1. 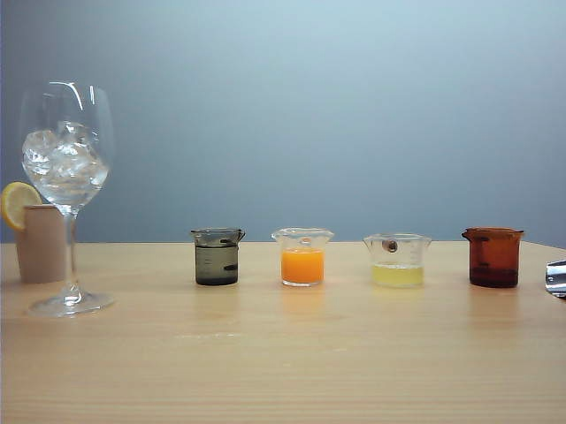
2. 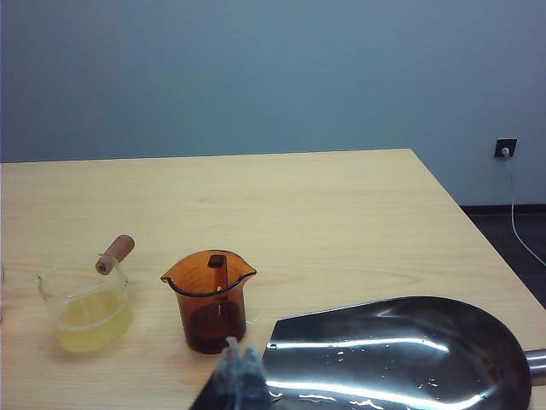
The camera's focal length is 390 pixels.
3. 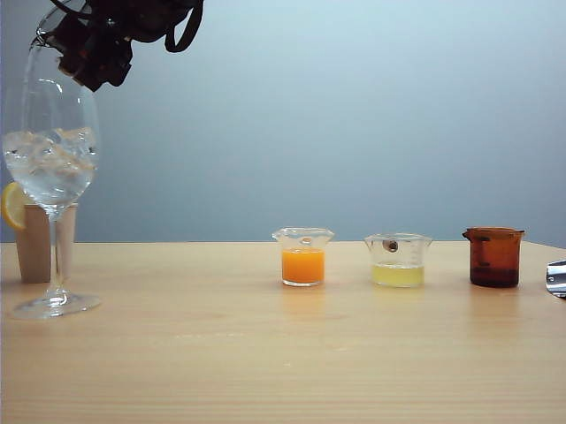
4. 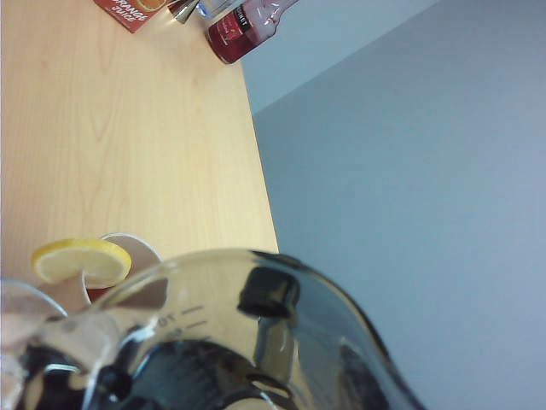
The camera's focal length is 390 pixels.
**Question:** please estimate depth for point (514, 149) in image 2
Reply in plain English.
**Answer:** It's 1866 mm away.

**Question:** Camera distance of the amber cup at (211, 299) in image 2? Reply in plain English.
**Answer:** Approximately 278 mm.

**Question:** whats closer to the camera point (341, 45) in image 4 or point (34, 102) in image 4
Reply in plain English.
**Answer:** Point (34, 102) in image 4 is closer.

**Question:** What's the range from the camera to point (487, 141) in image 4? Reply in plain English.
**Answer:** Estimated at 1573 mm.

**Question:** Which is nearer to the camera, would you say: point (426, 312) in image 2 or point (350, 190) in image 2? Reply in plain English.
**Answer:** Point (426, 312) in image 2, it seems.

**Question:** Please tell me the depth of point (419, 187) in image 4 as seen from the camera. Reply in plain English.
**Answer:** About 1665 mm.

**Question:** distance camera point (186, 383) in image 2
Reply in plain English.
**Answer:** I'd say 283 mm.

